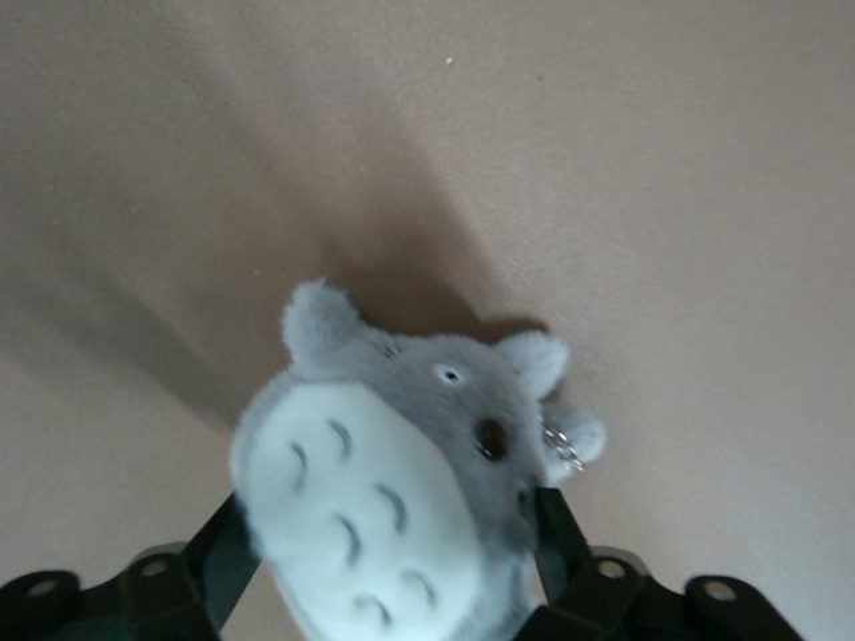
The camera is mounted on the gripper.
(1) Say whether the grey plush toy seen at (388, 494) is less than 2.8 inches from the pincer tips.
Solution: Yes.
